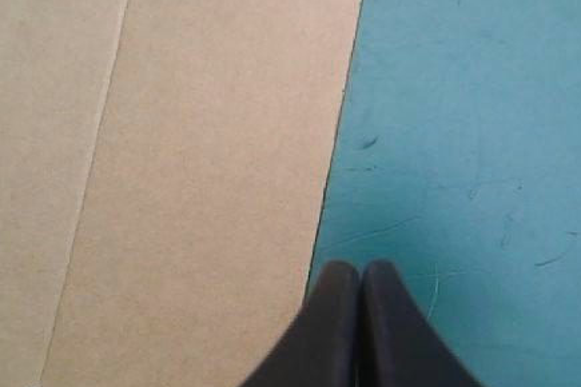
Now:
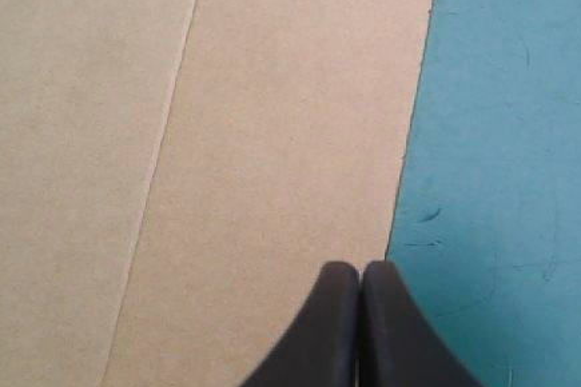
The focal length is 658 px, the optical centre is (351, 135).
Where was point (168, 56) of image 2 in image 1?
out of view
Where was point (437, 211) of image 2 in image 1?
[374, 139]
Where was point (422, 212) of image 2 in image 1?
[360, 141]
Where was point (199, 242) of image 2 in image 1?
[151, 169]
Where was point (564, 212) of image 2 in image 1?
[487, 139]
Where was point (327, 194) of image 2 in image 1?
[273, 124]
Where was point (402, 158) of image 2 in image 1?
[342, 91]
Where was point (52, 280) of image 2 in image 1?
[8, 207]
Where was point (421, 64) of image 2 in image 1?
[360, 4]
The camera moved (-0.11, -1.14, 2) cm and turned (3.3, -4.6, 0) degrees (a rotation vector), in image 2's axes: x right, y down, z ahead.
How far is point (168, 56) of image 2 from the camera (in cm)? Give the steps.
Same point in image 1: out of view, so can't triangulate
Estimated depth ≈ 27.2 cm
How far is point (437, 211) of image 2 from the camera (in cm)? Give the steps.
Same point in image 1: (374, 139)
Lens distortion: small
Without the rotation = (374, 139) rotated by (-3.3, 4.6, 0) degrees = (427, 177)
Shift in y = 177 - 211 = -34 px
Pixels from centre = 177 - 135 = 42 px
Depth = (focal length * move down - pixels from centre * move ahead) / shift = (658 * (-1.14) - 42 * 2) / (-34) = (-750.12 - 84) / (-34) = -834.12 / (-34) = 24.5 cm
